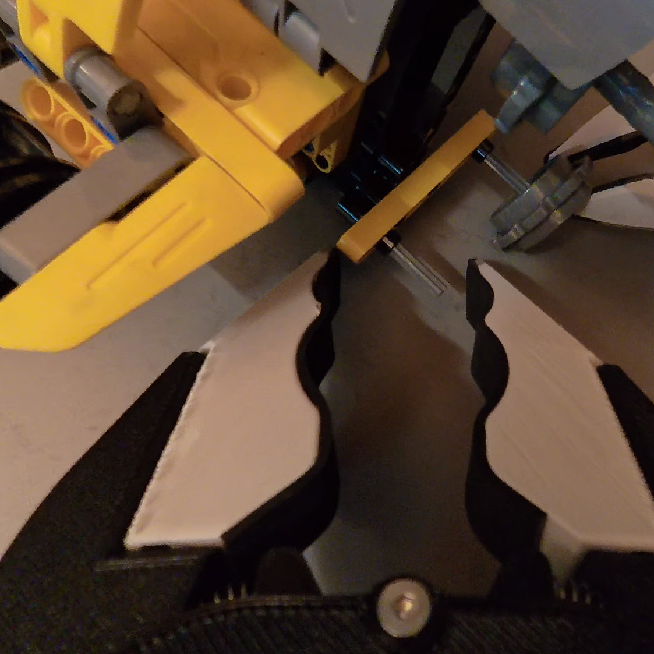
Question: In the actual world, pixel column 405, row 149 is how far from pixel column 120, row 92?
Answer: 7.7 cm.

Question: What is the depth value of pixel column 265, row 523?
Answer: 6.8 cm.

Question: What's the depth of pixel column 405, row 149 in this frame?
Answer: 12.7 cm.

Question: depth of pixel column 439, row 260
Answer: 16.0 cm.

Question: distance from camera to pixel column 120, row 92?
Answer: 7.1 cm.

Question: How far from the camera would you say pixel column 463, row 33 is?
Answer: 8.7 cm.

